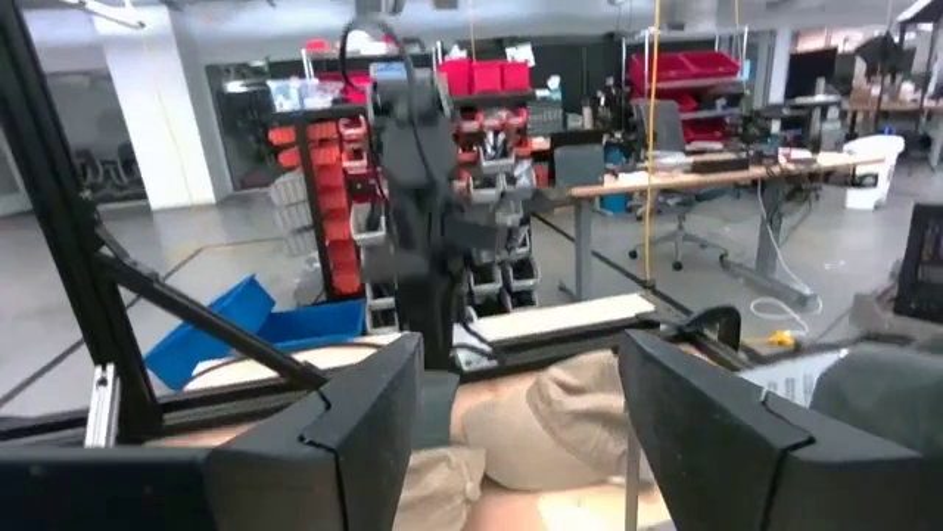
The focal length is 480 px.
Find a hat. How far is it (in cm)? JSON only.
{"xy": [551, 428], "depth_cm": 48.9}
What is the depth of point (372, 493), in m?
0.072
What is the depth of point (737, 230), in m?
3.998
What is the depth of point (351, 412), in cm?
6.7
